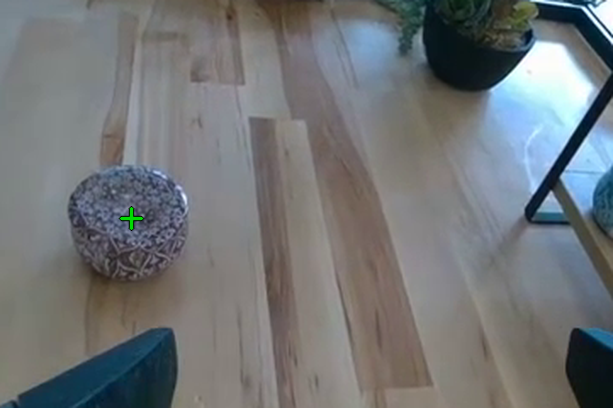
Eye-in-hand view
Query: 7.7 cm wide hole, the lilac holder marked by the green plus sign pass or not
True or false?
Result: True.
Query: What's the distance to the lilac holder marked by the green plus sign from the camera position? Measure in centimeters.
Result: ~29.2 cm.
